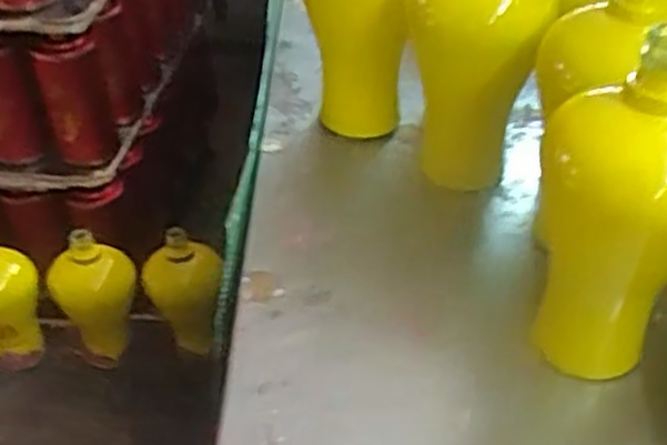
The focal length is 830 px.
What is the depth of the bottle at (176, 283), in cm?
115.8
